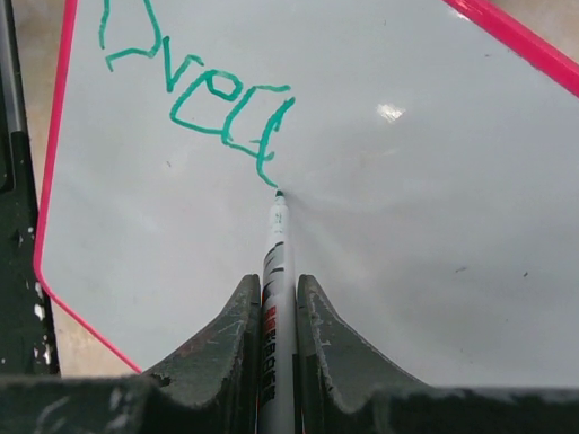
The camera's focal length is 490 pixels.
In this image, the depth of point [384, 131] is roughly 172 millimeters.
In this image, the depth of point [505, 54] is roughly 142 millimeters.
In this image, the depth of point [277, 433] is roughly 94 millimeters.
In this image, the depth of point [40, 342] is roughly 362 millimeters.
